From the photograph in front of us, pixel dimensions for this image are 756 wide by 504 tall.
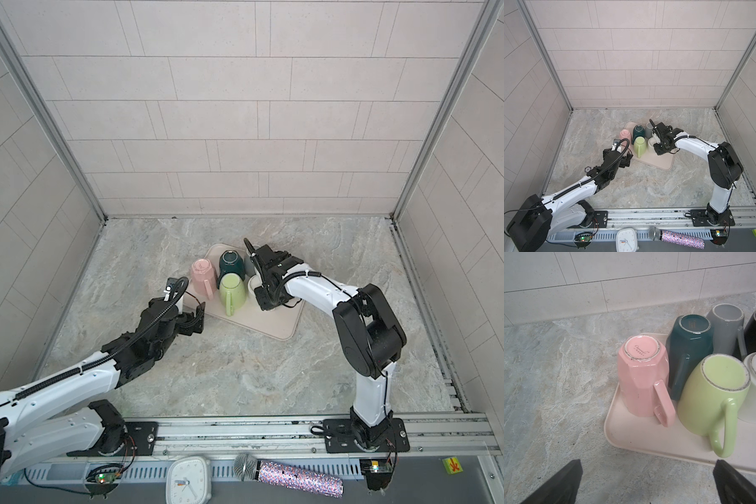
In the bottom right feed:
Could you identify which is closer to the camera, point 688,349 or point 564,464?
point 688,349

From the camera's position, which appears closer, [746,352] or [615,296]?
[746,352]

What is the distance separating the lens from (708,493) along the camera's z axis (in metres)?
0.171

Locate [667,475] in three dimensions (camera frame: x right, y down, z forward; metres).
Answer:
(0.055, 0.132, 0.191)

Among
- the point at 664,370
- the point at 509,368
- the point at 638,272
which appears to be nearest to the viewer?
the point at 664,370

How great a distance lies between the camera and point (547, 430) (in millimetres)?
262

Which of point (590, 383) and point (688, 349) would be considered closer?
point (688, 349)

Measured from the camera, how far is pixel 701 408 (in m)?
0.171

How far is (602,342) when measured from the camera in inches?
15.34

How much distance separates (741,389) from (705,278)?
47.7 cm

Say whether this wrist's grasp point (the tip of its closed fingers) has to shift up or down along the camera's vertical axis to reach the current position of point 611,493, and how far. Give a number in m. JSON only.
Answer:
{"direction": "down", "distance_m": 0.093}

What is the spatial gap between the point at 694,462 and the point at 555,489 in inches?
7.26

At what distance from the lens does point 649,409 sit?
225 mm

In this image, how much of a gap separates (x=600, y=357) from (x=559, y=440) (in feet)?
0.612

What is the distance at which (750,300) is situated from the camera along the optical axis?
0.436 metres

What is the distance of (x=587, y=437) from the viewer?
0.243 m

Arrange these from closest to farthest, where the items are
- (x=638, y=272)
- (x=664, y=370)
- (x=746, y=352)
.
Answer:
(x=664, y=370), (x=746, y=352), (x=638, y=272)

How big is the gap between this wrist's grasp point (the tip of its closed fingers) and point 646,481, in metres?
0.131

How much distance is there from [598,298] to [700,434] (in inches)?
18.65

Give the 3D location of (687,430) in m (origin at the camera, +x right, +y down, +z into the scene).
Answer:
(0.097, 0.083, 0.221)

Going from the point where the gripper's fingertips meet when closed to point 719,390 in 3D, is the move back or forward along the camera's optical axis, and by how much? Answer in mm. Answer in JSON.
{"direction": "forward", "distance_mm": 54}

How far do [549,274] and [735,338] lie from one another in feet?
1.619

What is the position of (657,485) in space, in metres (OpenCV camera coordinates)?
(0.040, 0.142, 0.186)

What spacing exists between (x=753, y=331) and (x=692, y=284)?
1.107ft

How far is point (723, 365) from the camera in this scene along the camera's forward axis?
0.536 ft

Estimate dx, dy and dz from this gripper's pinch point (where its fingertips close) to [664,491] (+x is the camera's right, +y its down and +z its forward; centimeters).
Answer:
(3.7, 9.0, 9.1)

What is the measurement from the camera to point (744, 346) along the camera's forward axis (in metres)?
0.233
